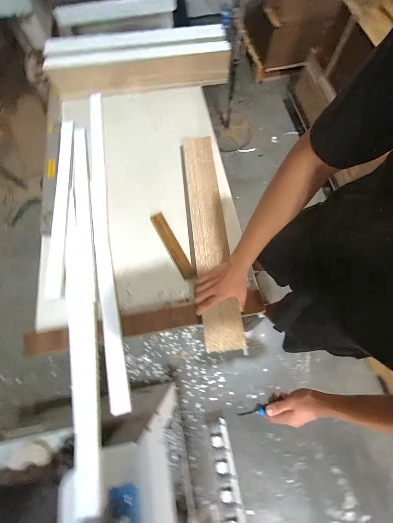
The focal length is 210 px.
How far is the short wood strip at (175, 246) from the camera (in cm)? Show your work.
Opposite edges: (154, 214), (192, 279)
Actual size ≈ 25.5 cm
Size in the image = √((192 − 154)² + (279 − 214)²) = 75 px
Depth = focal length × actual size ÷ size in the image = 210 × 25.5 ÷ 75 = 71.4 cm
